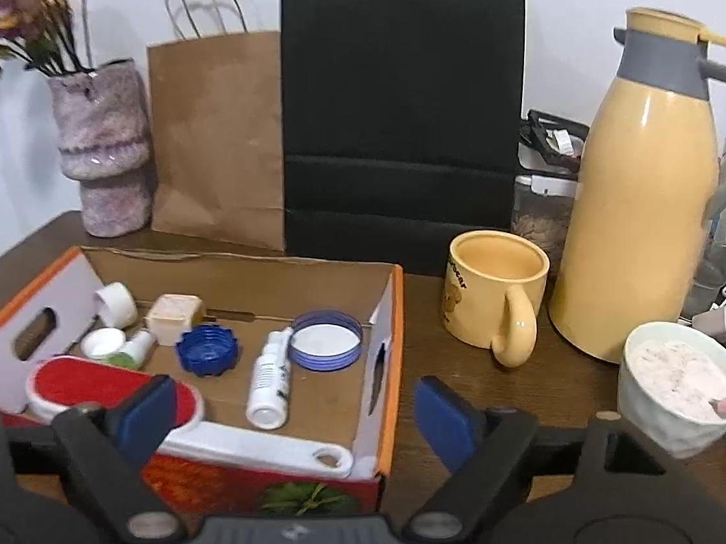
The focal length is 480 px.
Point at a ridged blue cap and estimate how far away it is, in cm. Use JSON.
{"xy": [207, 350], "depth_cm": 40.3}
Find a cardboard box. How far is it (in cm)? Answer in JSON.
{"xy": [390, 354], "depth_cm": 31.8}
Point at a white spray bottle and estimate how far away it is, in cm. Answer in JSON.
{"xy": [269, 378], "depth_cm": 36.1}
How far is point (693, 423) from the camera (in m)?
0.23
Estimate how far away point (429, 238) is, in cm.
51.7
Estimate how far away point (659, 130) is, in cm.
29.0
